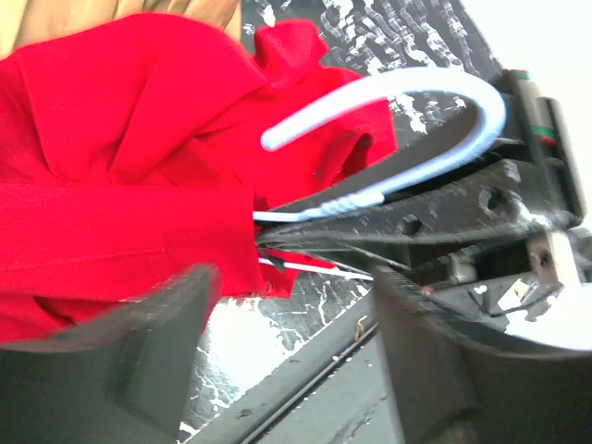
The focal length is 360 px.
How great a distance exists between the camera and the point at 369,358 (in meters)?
0.402

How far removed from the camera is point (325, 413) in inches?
14.49

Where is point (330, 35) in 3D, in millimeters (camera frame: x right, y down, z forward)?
(46, -261, 493)

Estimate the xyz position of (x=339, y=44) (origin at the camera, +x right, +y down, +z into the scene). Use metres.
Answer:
(0.059, -0.250, 0.495)

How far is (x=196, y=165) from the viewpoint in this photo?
0.291m

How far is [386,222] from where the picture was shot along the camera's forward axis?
0.149 metres

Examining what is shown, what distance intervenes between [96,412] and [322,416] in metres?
0.345

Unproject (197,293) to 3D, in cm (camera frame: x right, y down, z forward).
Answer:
(-3.5, 2.4, 12.8)

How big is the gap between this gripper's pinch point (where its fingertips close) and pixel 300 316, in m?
0.247

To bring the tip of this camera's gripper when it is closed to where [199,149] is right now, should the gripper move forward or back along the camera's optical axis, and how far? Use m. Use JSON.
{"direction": "forward", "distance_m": 0.142}

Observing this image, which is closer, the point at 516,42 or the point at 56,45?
the point at 56,45

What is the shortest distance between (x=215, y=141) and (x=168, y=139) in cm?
4.2

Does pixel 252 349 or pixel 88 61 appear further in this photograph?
pixel 252 349

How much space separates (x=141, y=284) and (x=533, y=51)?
2.446 feet

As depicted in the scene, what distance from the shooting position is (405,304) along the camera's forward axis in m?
0.106

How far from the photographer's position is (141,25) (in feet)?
0.835

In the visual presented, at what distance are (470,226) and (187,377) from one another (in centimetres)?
10.9

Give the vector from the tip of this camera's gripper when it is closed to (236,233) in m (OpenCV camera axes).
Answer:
(-0.026, -0.016, 0.018)

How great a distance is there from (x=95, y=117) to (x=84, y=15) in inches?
4.44

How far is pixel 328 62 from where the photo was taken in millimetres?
478

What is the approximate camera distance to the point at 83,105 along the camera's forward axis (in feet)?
0.823

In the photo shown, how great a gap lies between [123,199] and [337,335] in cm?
29.5

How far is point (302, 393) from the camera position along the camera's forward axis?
0.368 m

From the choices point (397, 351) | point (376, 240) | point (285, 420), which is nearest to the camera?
point (397, 351)

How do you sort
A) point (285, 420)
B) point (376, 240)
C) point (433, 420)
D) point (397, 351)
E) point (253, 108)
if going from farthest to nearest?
point (285, 420)
point (253, 108)
point (376, 240)
point (397, 351)
point (433, 420)

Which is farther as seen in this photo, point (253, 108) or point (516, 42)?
point (516, 42)

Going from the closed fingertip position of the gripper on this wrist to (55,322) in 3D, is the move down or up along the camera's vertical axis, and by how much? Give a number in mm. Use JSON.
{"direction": "down", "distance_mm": 46}
